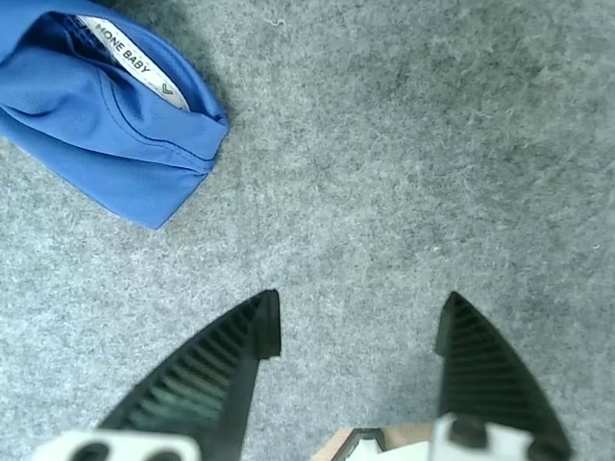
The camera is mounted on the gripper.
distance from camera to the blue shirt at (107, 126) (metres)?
0.172 metres
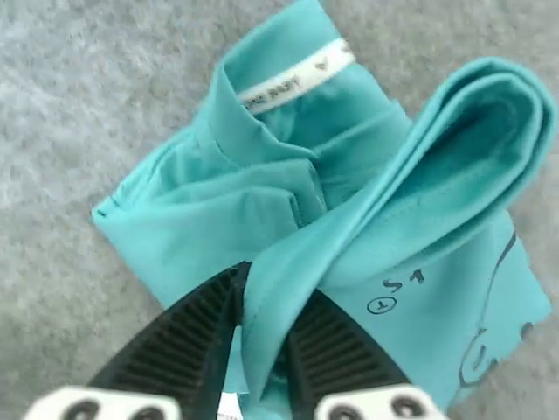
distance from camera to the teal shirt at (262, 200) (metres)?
0.157 metres
